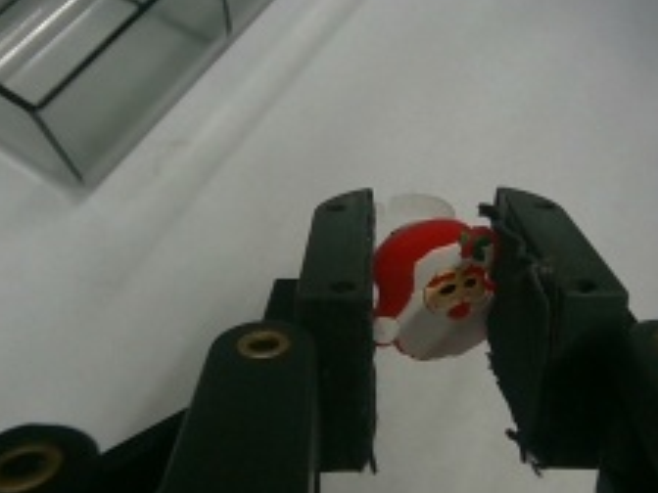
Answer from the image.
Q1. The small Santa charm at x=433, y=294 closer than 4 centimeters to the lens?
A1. No.

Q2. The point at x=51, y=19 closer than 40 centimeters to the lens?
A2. Yes.

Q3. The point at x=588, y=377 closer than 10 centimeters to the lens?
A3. Yes.

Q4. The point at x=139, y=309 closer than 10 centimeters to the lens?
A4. No.

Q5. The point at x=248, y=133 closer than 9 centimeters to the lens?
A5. No.

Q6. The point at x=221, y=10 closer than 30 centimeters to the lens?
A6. Yes.

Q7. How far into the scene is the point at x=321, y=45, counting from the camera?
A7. 20.2 centimeters.

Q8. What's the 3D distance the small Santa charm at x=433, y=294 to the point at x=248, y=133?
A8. 11.6 centimeters.

